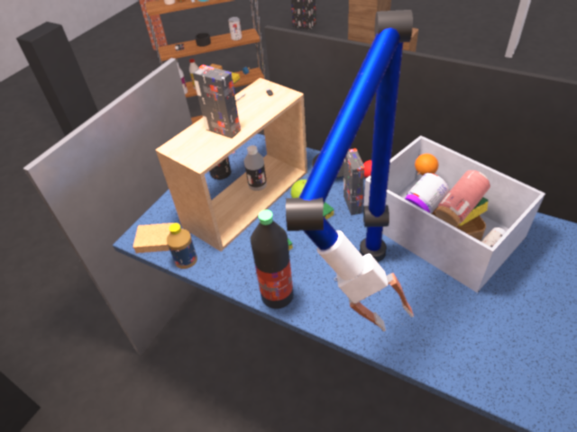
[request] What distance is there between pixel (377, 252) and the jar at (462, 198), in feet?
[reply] around 0.9 feet
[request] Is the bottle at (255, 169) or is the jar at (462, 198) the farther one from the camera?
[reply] the bottle
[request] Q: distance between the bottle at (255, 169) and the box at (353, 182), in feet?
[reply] around 1.0 feet
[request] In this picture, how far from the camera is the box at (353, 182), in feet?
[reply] around 4.4 feet
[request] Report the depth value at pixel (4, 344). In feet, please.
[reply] around 7.3 feet
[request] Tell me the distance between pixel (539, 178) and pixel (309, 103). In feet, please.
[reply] around 3.0 feet
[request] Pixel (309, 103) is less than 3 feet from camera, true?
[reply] no
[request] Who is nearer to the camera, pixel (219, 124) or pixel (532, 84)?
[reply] pixel (219, 124)
